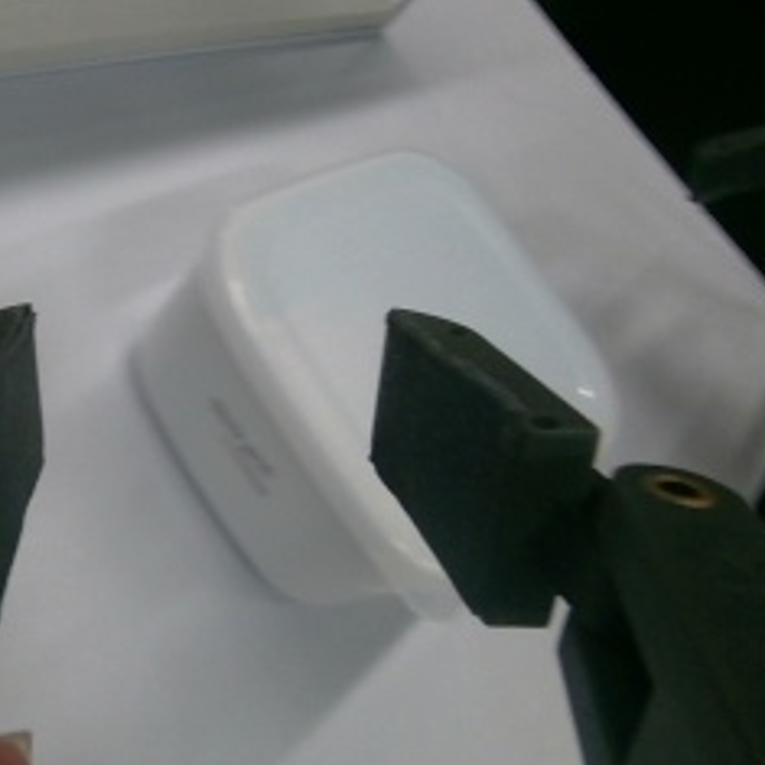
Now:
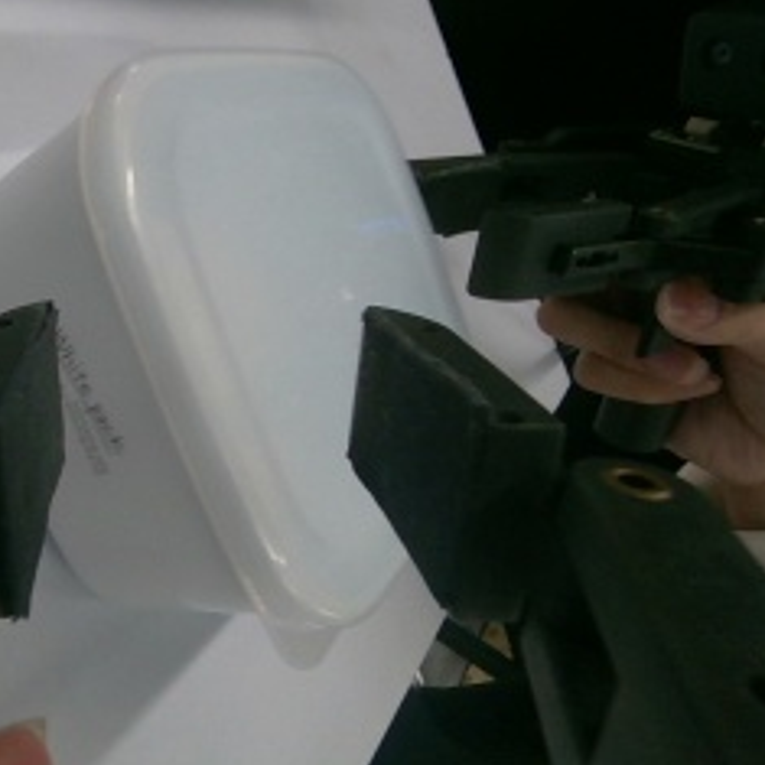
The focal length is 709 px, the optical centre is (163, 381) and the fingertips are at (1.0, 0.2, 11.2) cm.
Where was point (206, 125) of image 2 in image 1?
[295, 237]
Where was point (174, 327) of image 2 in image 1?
[286, 384]
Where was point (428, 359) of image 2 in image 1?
[457, 363]
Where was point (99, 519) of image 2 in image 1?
[271, 531]
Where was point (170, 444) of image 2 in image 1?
[305, 468]
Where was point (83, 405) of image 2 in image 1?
[236, 446]
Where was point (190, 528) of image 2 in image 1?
[336, 530]
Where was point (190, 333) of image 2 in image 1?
[299, 387]
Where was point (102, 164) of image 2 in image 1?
[218, 284]
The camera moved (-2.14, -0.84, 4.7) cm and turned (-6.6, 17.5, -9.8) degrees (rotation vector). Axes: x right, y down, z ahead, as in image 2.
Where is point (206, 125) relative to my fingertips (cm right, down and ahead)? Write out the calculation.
Match in image 1: (295, 237)
Lens distortion: small
Without the rotation = (295, 237) rotated by (6.6, -17.5, 9.8) degrees = (108, 159)
Disparity in x = 108 - 206 = -98 px
Pixels from centre = 108 - 163 = -55 px
Depth = (focal length * move right - pixels from centre * move ahead) / disparity = (709 * (-2.14) - (-55) * 4.7) / (-98) = (-1517.26 - (-258.5)) / (-98) = -1258.76 / (-98) = 12.8 cm
Right of the camera = (x - centre x) * depth / focal length = (206 - 163) * 12.8 / 709 = 0.8 cm
Down from the camera = (y - centre y) * depth / focal length = (125 - 381) * 12.8 / 709 = -4.6 cm
Offset = (right, down, depth) - fingertips = (0.8, -4.6, 12.8) - (1.0, 0.2, 11.2) = (-0.2, -4.8, 1.6) cm
Between the fingers? no
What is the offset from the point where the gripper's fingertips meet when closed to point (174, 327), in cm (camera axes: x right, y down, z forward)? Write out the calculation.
Match in image 1: (286, 384)
Lens distortion: small
Without the rotation = (286, 384) rotated by (6.6, -17.5, 9.8) degrees = (73, 304)
Disparity in x = 73 - 174 = -101 px
Pixels from centre = 73 - 163 = -90 px
Depth = (focal length * move right - pixels from centre * move ahead) / disparity = (709 * (-2.14) - (-90) * 4.7) / (-101) = (-1517.26 - (-423)) / (-101) = -1094.26 / (-101) = 10.8 cm
Right of the camera = (x - centre x) * depth / focal length = (174 - 163) * 10.8 / 709 = 0.2 cm
Down from the camera = (y - centre y) * depth / focal length = (327 - 381) * 10.8 / 709 = -0.8 cm
Offset = (right, down, depth) - fingertips = (0.2, -0.8, 10.8) - (1.0, 0.2, 11.2) = (-0.8, -1.0, -0.4) cm
Between the fingers? maybe
